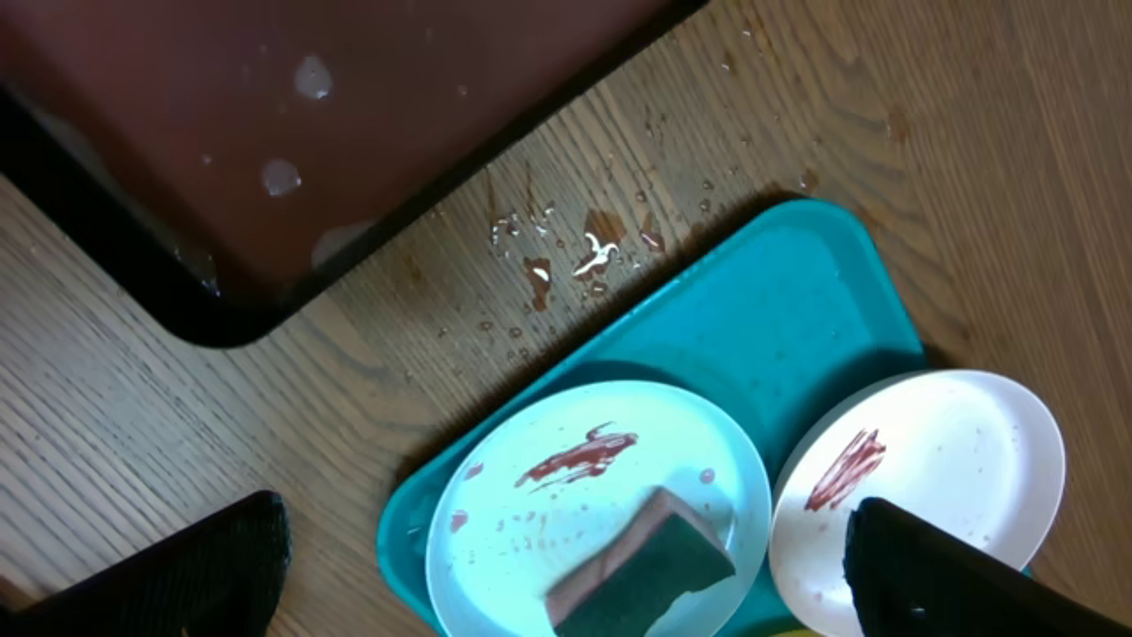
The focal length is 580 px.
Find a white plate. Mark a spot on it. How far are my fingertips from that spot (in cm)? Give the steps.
Where the fingertips would meet: at (561, 524), depth ≈ 9.5 cm
White plate: at (533, 528), depth ≈ 30.8 cm
Ahead = object depth - fingertip depth = 30.8 - 9.5 = 21.3 cm
Right of the fingertips ≈ -1.7 cm
Down from the fingertips ≈ 7.8 cm
Straight-line distance = √(ahead² + right² + down²) = √(21.3² + (-1.7)² + 7.8²) = 22.7 cm
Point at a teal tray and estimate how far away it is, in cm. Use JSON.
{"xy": [772, 330], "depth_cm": 31.2}
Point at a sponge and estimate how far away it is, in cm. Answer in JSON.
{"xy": [665, 560], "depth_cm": 30.2}
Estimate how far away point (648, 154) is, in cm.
27.8
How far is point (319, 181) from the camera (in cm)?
24.4
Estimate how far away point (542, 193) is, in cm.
27.1
